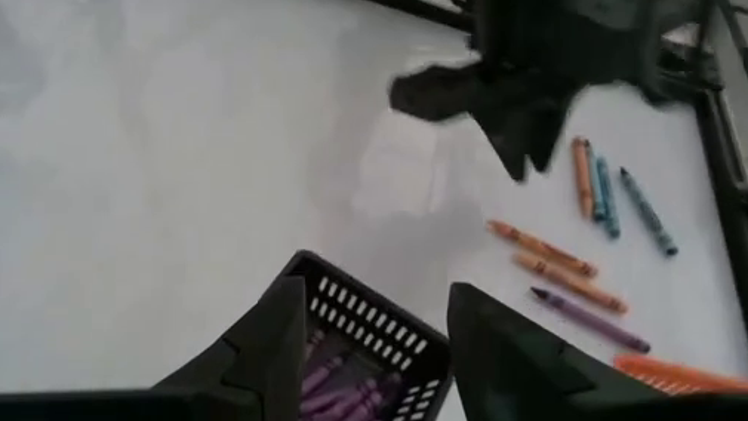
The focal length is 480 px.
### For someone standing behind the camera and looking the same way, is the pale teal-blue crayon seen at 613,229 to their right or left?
Right

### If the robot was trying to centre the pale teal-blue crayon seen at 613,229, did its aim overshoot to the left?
Yes

